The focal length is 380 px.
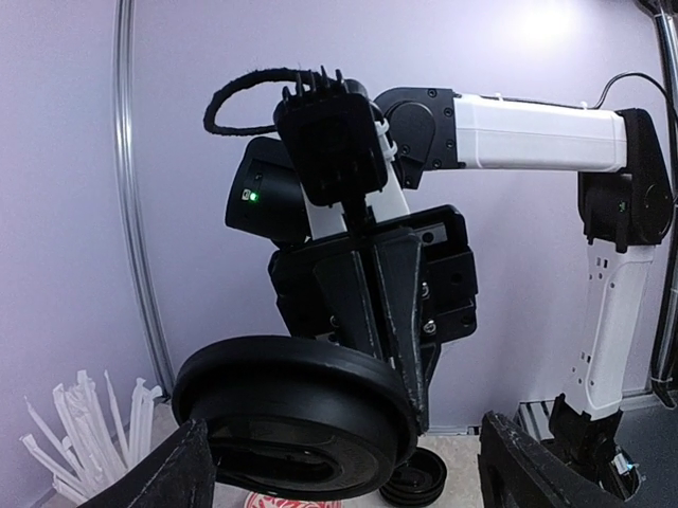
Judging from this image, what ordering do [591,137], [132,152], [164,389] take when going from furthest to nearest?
[164,389] → [132,152] → [591,137]

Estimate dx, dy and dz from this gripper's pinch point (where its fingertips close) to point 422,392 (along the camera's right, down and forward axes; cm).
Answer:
(2.5, -0.6, 1.9)

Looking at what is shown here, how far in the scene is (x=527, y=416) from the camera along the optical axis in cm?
55.6

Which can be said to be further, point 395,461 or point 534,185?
point 534,185

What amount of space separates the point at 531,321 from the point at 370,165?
1.790 feet

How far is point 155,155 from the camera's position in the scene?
0.65 m

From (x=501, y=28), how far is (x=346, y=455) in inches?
24.43

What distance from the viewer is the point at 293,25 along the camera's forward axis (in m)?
0.55

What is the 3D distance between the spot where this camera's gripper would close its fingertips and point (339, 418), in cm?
0.7

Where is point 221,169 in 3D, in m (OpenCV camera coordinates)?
(-0.208, -0.150, 0.629)

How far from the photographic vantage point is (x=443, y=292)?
0.18 meters

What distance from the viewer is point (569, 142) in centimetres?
24.9

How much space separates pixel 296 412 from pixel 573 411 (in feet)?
1.29

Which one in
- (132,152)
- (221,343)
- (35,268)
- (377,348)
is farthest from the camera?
(132,152)

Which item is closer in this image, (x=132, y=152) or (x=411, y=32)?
(x=411, y=32)

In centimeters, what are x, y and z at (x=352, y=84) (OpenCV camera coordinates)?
(0.4, -6.1, 12.4)

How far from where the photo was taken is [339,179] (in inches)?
5.87

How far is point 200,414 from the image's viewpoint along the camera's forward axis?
0.10 m

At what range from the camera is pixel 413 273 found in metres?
0.14

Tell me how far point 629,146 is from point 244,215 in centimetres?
32.5

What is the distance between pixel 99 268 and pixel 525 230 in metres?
0.75

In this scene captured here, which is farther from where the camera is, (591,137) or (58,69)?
(58,69)

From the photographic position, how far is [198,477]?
0.08 m

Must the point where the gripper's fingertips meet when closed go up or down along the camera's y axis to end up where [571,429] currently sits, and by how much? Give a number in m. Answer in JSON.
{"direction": "down", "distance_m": 0.148}

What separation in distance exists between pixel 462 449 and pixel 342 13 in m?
0.72

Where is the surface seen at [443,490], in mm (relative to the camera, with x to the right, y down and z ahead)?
(141, 322, 428)

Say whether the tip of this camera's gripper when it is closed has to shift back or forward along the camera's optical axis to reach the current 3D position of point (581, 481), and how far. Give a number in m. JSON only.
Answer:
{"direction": "back", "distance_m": 0.040}
